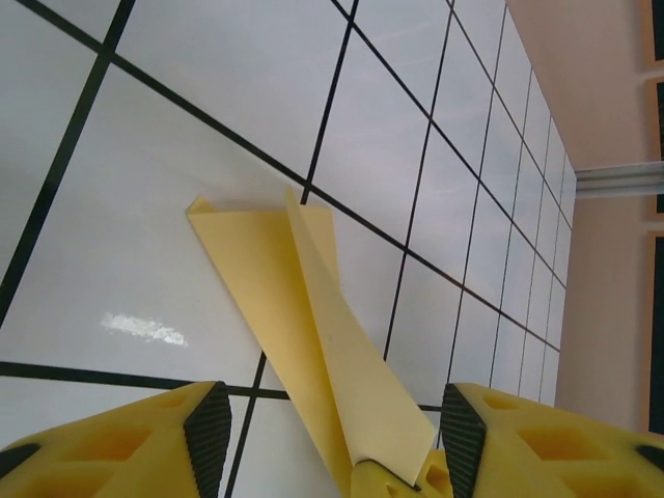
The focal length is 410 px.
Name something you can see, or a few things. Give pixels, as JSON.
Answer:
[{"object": "paper", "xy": [312, 301]}]

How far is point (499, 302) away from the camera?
16.44 inches

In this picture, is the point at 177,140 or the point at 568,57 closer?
the point at 177,140

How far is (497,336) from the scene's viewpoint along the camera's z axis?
1.359 ft

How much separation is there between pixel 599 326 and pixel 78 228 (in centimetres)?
76.5

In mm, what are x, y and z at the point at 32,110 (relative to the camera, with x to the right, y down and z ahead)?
(-86, -41, 117)

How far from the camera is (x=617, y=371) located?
2.089 ft

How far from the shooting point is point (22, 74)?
115mm

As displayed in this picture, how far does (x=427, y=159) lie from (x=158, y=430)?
0.266 m

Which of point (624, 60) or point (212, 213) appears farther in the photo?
point (624, 60)

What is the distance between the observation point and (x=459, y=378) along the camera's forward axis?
13.60 inches

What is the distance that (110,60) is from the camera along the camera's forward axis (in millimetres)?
132

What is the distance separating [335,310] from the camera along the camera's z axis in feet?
0.481

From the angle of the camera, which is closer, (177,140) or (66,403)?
(66,403)

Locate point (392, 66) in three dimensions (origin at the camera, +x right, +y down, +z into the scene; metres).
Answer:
(0.040, -0.117, 0.258)

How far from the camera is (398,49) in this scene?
263 mm

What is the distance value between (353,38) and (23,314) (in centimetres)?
20.3

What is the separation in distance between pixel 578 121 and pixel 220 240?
63.6cm
